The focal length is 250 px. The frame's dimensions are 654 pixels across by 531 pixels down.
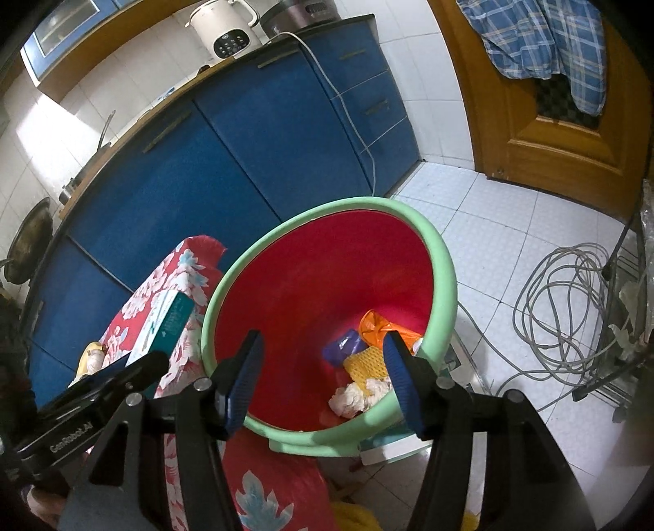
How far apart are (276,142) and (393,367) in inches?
27.74

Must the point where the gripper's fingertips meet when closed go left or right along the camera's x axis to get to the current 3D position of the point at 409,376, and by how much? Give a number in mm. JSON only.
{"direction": "right", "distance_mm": 29}

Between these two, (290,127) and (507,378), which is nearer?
(507,378)

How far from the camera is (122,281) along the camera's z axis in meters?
0.505

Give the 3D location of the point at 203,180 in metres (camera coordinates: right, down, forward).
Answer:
(-0.314, -0.232, 0.565)

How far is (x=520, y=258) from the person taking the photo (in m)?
0.618

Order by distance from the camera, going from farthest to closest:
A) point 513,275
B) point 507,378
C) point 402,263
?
point 513,275 → point 507,378 → point 402,263

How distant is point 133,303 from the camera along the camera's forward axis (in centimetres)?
37.6

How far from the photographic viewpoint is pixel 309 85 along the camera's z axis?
2.033ft

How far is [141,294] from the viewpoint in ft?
1.239

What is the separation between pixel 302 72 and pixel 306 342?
0.744m

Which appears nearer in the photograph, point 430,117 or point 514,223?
point 514,223

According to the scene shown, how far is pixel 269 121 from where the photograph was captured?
605mm

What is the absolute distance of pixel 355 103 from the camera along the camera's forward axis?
29.45 inches

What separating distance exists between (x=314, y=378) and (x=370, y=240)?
0.752 ft

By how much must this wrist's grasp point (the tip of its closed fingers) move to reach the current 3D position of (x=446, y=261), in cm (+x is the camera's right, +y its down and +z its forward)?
(8.0, -4.3, 2.5)

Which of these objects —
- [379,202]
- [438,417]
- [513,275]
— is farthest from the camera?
[513,275]

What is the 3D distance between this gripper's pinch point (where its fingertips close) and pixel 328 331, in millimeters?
288

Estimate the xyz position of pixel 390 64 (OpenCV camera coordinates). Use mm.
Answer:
(269, -853, 752)

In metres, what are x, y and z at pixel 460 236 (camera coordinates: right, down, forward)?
(0.469, -0.118, 0.779)

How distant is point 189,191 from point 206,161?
3.47 inches

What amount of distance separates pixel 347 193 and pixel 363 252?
638mm

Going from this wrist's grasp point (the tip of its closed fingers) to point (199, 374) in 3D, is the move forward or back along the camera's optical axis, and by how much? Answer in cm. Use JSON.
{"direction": "forward", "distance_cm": 6.6}

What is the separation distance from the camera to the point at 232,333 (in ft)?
0.869

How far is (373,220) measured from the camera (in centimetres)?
25.1

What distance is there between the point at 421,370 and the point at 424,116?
1143 millimetres
